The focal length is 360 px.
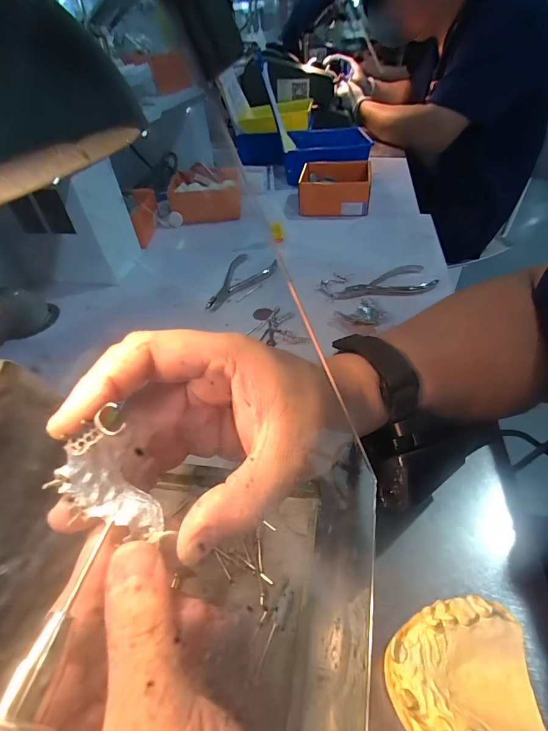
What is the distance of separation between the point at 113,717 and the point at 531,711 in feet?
0.579

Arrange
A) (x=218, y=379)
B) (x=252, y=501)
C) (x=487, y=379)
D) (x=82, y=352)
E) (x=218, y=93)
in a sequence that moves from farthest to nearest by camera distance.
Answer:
(x=218, y=93) > (x=82, y=352) > (x=487, y=379) > (x=218, y=379) > (x=252, y=501)

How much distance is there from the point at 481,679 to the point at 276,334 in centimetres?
29.2

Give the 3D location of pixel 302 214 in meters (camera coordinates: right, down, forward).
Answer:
(0.050, -0.269, 0.639)

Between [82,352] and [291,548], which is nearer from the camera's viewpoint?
[291,548]

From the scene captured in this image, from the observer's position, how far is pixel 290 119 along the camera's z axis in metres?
0.804

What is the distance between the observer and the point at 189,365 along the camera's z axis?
0.149 metres

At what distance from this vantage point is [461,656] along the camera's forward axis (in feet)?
0.572

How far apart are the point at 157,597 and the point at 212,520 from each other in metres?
0.030

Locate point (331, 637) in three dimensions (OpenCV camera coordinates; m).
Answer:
(0.032, 0.151, 0.199)

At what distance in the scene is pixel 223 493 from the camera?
0.138 metres

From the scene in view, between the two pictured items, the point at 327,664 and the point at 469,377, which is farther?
the point at 469,377

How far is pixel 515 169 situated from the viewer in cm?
106.0

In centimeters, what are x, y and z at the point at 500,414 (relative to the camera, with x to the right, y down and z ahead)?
(17.4, 3.8, 27.6)

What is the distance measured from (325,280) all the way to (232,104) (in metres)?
0.690

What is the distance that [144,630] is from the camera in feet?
0.373

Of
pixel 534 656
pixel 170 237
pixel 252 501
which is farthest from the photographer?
pixel 170 237

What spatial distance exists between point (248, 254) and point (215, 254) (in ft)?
0.178

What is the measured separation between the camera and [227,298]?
442 millimetres

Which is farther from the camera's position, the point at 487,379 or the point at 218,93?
the point at 218,93

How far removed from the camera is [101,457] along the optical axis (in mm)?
135

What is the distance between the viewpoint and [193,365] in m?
0.150

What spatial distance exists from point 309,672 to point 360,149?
2.511 feet
